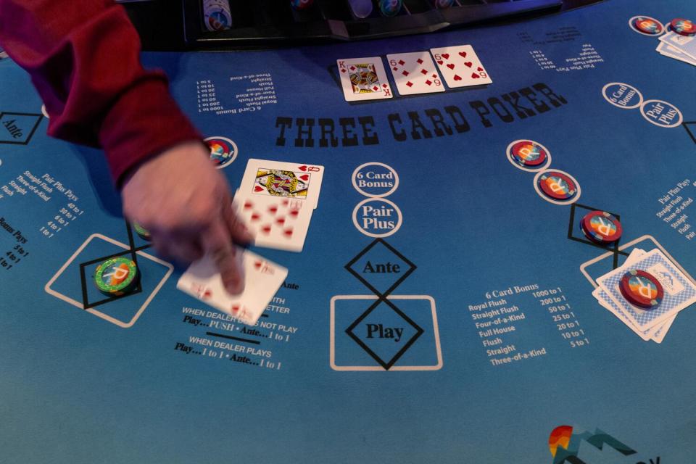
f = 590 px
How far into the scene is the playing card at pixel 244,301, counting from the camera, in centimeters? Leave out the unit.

49.3

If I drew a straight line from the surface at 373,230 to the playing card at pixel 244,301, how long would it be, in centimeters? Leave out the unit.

13.4

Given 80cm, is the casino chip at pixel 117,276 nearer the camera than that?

Yes

